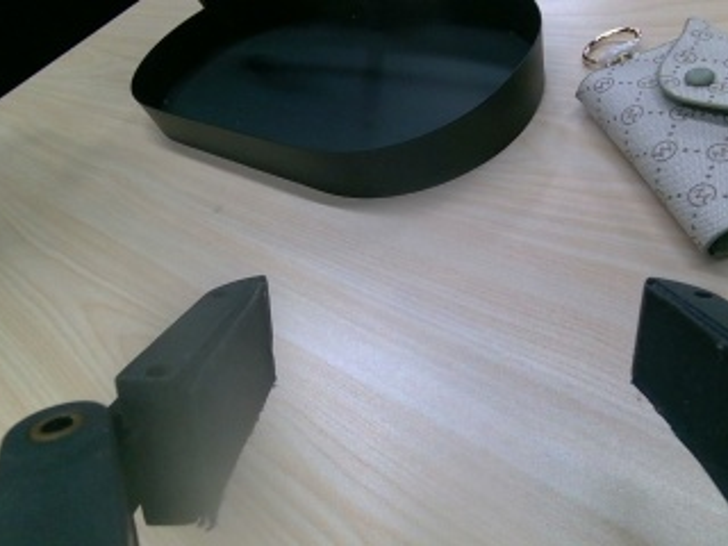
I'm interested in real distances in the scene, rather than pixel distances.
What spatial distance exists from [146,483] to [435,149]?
178 mm

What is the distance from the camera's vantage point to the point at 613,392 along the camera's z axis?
0.148 meters

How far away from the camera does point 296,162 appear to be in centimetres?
24.9

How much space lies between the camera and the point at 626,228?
18.1 centimetres

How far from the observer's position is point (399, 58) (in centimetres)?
30.8

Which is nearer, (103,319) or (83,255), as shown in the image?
(103,319)

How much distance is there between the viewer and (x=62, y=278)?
289 millimetres

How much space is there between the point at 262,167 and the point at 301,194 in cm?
3.6

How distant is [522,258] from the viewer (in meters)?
0.190

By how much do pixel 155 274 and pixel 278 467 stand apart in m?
0.134

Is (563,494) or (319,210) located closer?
(563,494)

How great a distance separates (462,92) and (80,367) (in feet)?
0.763

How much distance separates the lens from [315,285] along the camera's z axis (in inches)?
8.62

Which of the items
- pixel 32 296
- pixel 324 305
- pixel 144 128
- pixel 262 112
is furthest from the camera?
pixel 144 128

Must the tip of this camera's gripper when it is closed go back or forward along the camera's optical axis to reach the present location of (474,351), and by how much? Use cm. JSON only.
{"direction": "forward", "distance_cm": 6.3}

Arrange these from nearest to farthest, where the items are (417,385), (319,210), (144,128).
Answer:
(417,385), (319,210), (144,128)

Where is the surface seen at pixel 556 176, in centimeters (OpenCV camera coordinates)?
(8.4, -4.2, 20.9)

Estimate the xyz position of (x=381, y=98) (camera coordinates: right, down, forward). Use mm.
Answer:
(11, -101, 288)

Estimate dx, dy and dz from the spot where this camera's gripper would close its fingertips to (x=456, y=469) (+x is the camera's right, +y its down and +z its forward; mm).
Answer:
(10, 55, 41)

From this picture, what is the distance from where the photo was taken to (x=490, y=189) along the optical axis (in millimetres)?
217

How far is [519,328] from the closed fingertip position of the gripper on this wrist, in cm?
7.3

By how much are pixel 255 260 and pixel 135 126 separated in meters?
0.205

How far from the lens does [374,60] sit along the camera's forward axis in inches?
12.42

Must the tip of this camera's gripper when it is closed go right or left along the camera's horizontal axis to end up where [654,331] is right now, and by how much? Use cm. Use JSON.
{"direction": "right", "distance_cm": 3.5}

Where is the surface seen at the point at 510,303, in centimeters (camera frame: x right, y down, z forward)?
(5.5, 1.1, 18.0)

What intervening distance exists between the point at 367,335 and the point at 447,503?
0.069 m
